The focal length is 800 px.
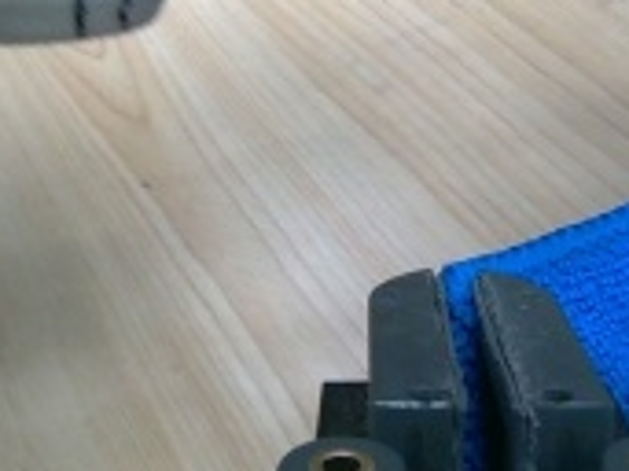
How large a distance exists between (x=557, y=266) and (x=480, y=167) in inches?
4.60

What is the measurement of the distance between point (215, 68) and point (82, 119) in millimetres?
47

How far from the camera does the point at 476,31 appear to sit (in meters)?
0.281

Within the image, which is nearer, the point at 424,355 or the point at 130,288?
the point at 424,355

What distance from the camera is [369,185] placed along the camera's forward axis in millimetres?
234

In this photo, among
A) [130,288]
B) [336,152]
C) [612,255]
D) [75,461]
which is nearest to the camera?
[612,255]

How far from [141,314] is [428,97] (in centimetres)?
11.5

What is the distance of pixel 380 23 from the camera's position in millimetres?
287

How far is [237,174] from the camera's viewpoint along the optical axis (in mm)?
241

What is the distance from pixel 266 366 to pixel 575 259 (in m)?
0.093

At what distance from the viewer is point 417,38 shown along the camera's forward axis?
28.0cm

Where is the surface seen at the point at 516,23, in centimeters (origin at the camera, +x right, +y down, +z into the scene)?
(7.2, -7.4, 28.2)

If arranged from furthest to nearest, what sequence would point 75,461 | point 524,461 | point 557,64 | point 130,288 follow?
point 557,64 → point 130,288 → point 75,461 → point 524,461

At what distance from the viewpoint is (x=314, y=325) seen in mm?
202

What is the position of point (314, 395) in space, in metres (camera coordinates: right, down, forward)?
(0.001, 0.038, 0.188)

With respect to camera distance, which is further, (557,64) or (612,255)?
(557,64)

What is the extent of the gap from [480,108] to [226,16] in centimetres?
10.1

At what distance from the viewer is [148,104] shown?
265 mm

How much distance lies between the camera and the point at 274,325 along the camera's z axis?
0.203m

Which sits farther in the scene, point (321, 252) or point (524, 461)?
point (321, 252)

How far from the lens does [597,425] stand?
7.2 centimetres

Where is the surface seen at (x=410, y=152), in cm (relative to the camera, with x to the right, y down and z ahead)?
(3.0, -2.5, 24.2)
